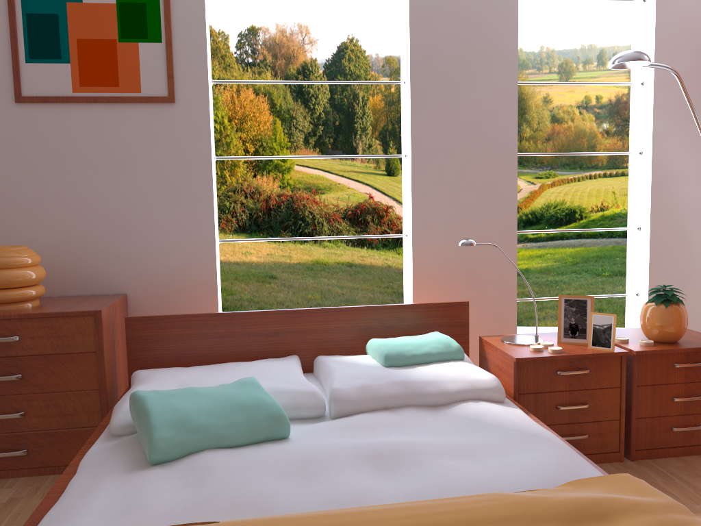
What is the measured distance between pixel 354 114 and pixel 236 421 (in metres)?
3.48

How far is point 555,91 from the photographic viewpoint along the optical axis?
186 inches

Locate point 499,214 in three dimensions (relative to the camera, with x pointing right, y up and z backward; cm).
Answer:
(70, 23, -286)

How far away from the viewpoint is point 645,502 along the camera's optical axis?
1.28m

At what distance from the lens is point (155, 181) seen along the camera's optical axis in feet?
8.64

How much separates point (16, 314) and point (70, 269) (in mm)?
433

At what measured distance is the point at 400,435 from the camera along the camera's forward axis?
5.98 ft

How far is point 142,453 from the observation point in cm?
169

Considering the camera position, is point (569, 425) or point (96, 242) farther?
point (96, 242)

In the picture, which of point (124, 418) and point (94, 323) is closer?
point (124, 418)

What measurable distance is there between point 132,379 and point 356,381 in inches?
33.6

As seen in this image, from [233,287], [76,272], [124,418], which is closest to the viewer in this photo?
[124,418]

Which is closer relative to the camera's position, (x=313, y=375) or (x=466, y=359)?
(x=466, y=359)

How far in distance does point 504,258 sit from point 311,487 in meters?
1.73

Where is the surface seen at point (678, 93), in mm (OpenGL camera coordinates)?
(1583, 817, -2928)

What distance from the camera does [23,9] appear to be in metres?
2.49

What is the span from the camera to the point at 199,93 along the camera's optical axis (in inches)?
103

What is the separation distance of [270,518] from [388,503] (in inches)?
11.1

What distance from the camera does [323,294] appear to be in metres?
4.90

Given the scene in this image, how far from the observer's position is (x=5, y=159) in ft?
8.33

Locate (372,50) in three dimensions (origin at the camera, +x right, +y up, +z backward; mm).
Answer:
(174, 1666, -4757)

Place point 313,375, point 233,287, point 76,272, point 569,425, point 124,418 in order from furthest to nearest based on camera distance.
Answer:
point 233,287 → point 76,272 → point 313,375 → point 569,425 → point 124,418

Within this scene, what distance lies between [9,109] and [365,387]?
188 cm
